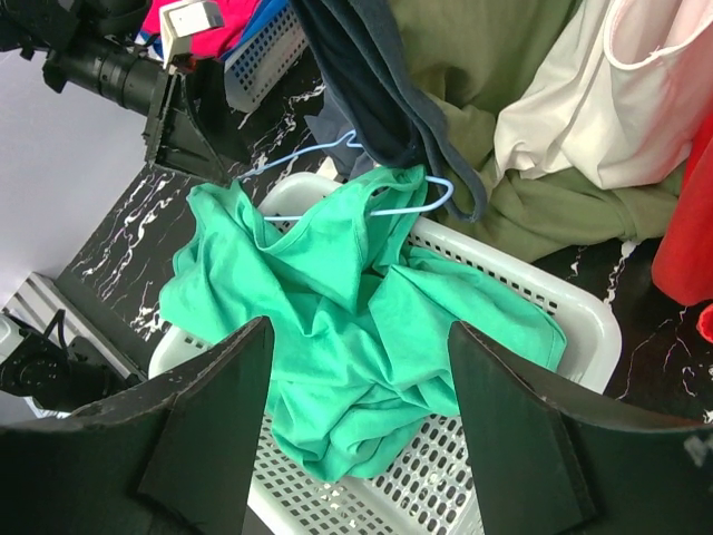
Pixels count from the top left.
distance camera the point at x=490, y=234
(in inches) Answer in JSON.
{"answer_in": 16.7}
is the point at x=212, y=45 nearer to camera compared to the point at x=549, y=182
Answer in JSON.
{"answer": false}
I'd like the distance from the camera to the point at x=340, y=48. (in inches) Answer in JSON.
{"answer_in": 9.7}
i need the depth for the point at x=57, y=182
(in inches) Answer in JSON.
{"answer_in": 27.7}
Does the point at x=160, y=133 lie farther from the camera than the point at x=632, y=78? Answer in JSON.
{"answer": true}
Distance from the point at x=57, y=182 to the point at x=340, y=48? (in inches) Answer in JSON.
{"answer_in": 26.2}
